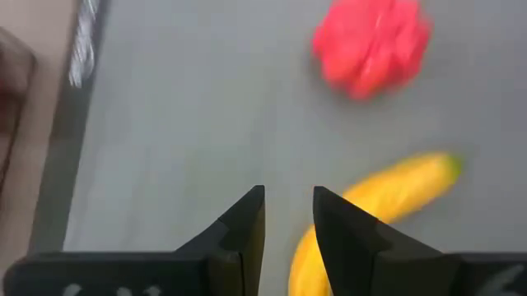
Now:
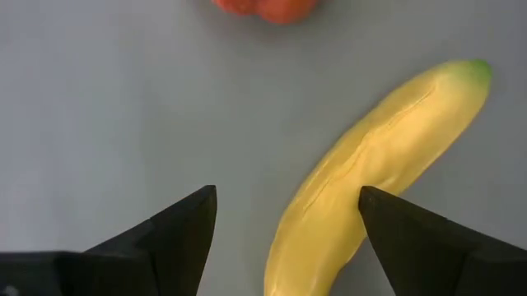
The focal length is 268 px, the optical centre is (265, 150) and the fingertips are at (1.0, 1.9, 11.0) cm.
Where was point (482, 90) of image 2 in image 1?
[452, 177]
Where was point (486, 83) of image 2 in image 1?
[455, 174]
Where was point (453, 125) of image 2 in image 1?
[432, 191]
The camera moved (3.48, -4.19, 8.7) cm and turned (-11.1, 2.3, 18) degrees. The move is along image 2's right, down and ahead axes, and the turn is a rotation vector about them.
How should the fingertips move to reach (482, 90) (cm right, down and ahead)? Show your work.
Same point in image 1: (452, 177)
Lens distortion: small
With the camera's turn undone = (452, 177) rotated by (11.1, -2.3, -18) degrees = (431, 69)
Disparity in x = 431 − 482 = -51 px
Pixels from centre = 431 − 265 = 166 px
Depth = (focal length × move right − pixels from centre × move ahead) ÷ disparity = (268 × 3.48 − 166 × 8.7) ÷ (-51) = (932.64 − 1444.2) ÷ (-51) = -511.56 ÷ (-51) = 10.0 cm
Right of the camera = (x − centre x) × depth ÷ focal length = (482 − 265) × 10.0 ÷ 268 = 8.1 cm
Down from the camera = (y − centre y) × depth ÷ focal length = (90 − 150) × 10.0 ÷ 268 = -2.2 cm
Offset = (right, down, depth) − fingertips = (8.1, -2.2, 10.0) − (1.0, 1.9, 11.0) = (7.1, -4.1, -1.0) cm
Would the fingertips close on that exact spot? no
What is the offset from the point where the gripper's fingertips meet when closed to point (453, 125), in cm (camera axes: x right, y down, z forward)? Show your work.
Same point in image 1: (432, 191)
Lens distortion: small
With the camera's turn undone = (432, 191) rotated by (11.1, -2.3, -18) degrees = (415, 88)
Disparity in x = 415 − 453 = -38 px
Pixels from centre = 415 − 265 = 150 px
Depth = (focal length × move right − pixels from centre × move ahead) ÷ disparity = (268 × 3.48 − 150 × 8.7) ÷ (-38) = (932.64 − 1305) ÷ (-38) = -372.36 ÷ (-38) = 9.8 cm
Right of the camera = (x − centre x) × depth ÷ focal length = (453 − 265) × 9.8 ÷ 268 = 6.9 cm
Down from the camera = (y − centre y) × depth ÷ focal length = (125 − 150) × 9.8 ÷ 268 = -0.9 cm
Offset = (right, down, depth) − fingertips = (6.9, -0.9, 9.8) − (1.0, 1.9, 11.0) = (5.9, -2.8, -1.2) cm
Would the fingertips close on that exact spot? no
